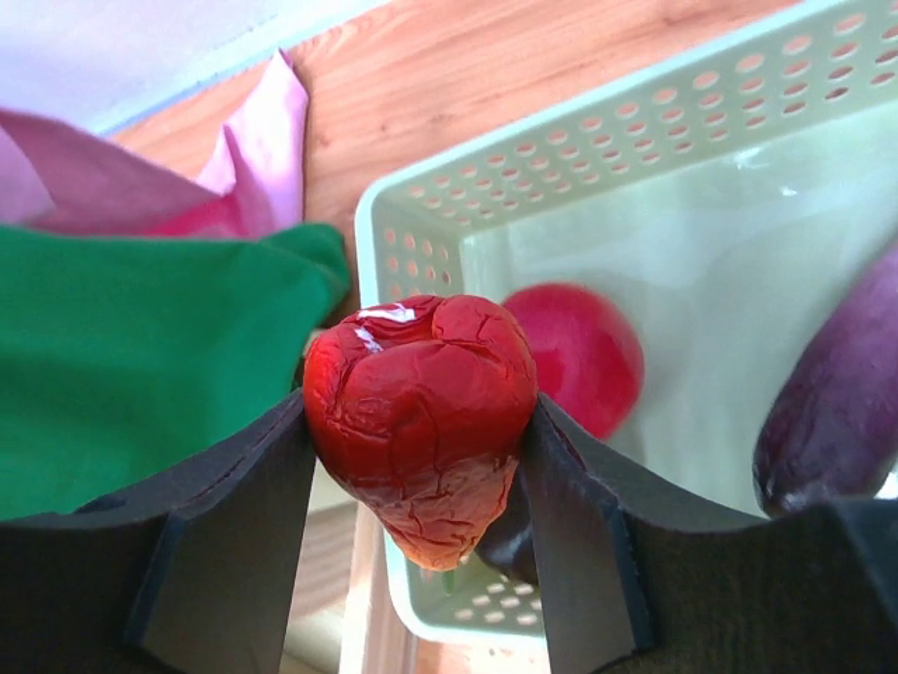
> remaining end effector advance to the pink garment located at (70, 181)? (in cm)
17.3 centimeters
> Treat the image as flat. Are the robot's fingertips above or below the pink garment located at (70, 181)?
Below
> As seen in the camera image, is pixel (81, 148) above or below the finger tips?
Above
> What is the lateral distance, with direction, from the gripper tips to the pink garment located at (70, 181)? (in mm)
198 millimeters to the left
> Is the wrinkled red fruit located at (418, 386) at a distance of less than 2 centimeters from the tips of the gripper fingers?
No
